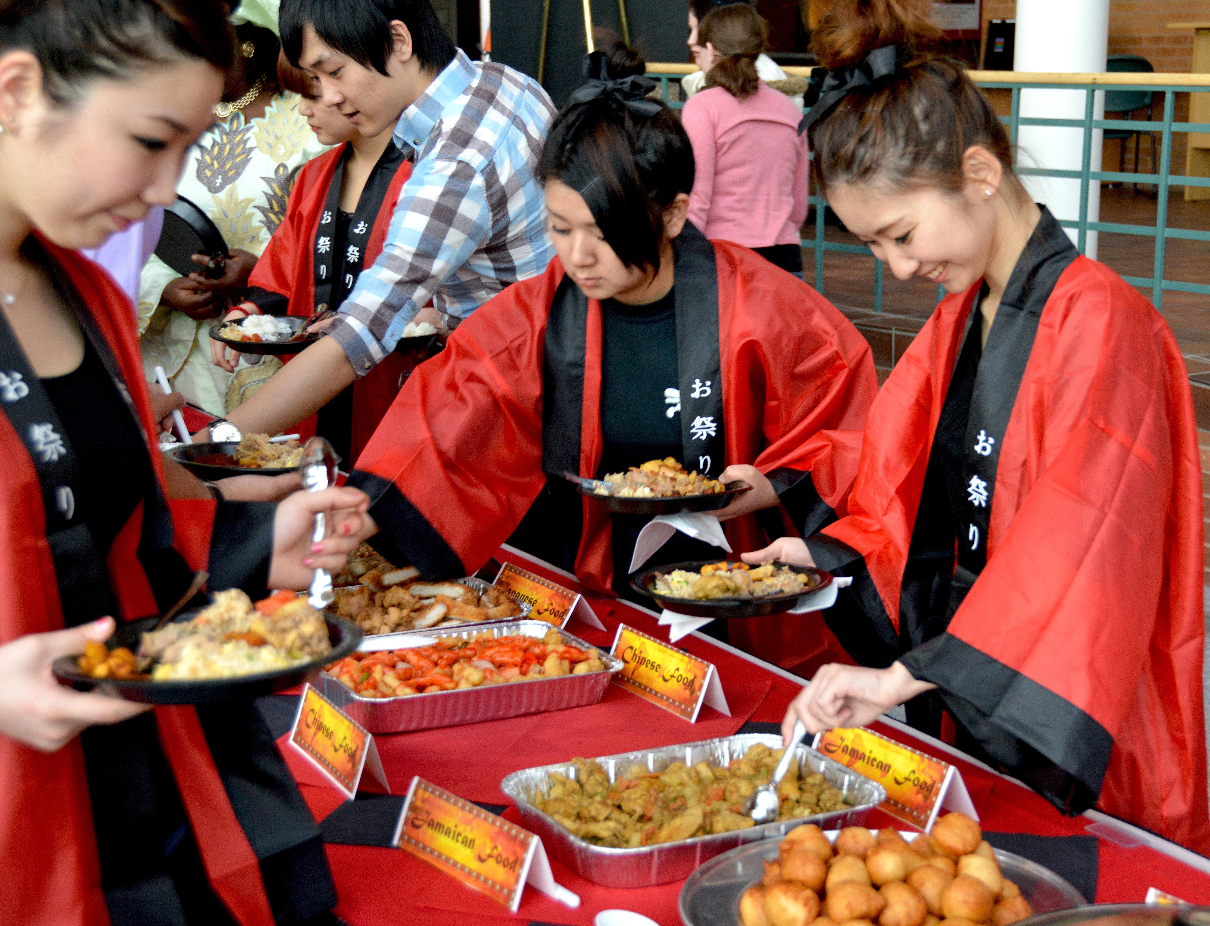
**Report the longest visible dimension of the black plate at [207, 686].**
0.23m

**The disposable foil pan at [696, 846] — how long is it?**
0.33m

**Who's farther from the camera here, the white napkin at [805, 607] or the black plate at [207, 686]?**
The white napkin

